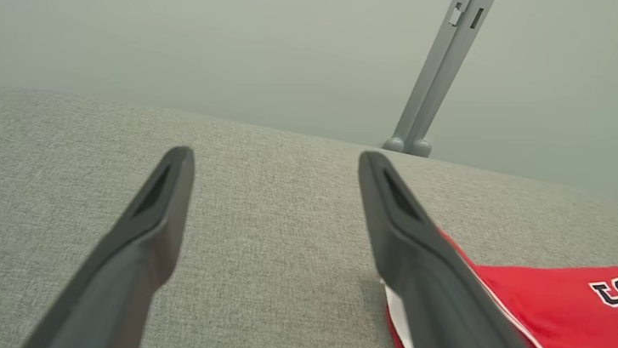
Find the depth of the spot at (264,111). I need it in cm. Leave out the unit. 68.7
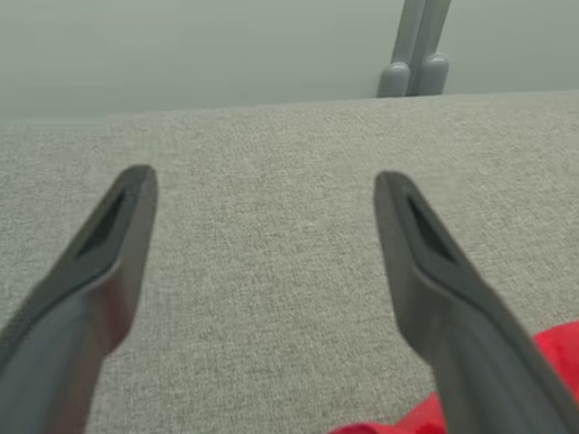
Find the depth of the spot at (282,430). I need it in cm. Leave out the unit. 20.6
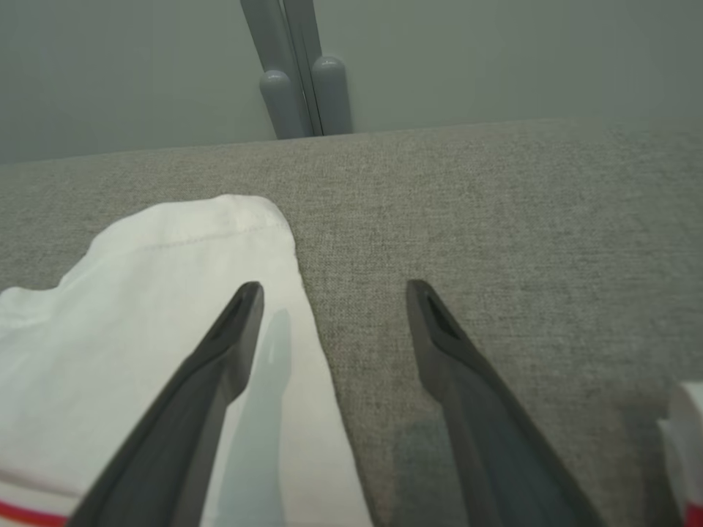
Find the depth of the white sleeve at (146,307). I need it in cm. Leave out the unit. 11.8
